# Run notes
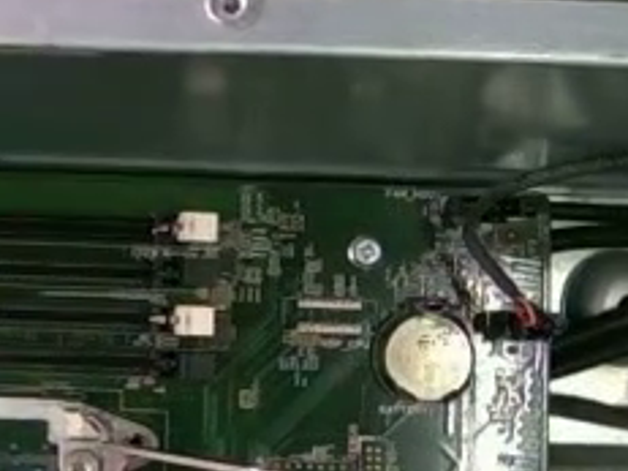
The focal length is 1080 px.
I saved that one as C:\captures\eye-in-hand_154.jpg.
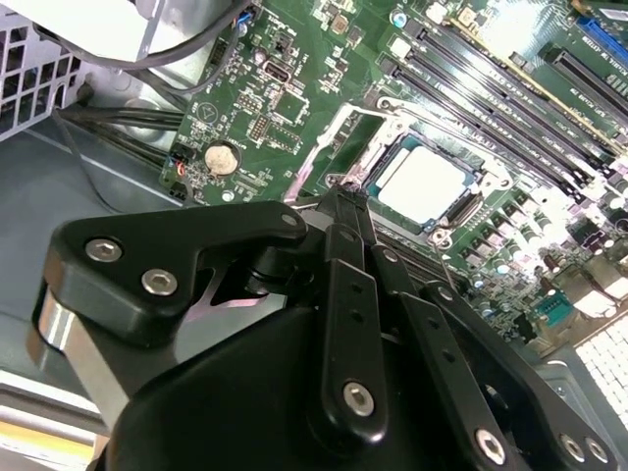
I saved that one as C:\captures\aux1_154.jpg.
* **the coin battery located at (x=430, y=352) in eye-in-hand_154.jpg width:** 22 millimetres.
